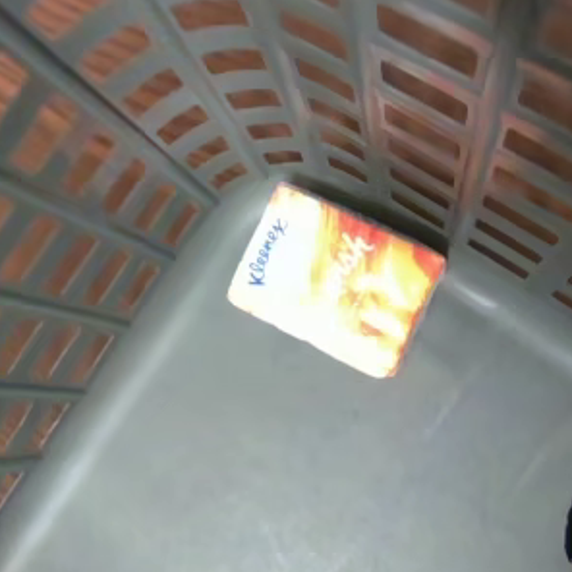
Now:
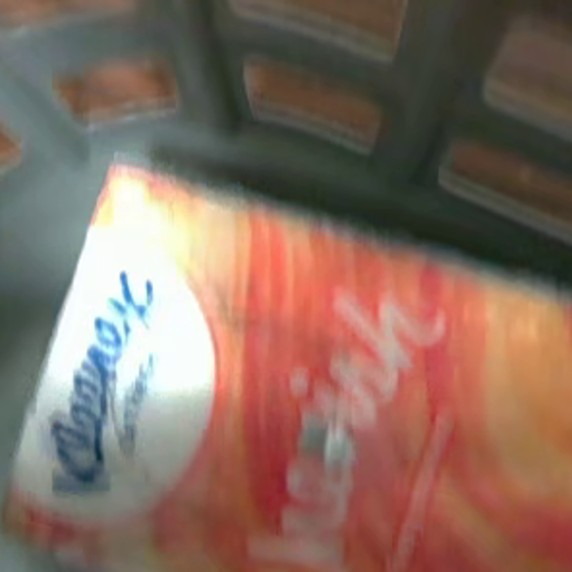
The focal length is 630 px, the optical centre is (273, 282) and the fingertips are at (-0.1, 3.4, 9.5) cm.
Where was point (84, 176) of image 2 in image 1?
[266, 183]
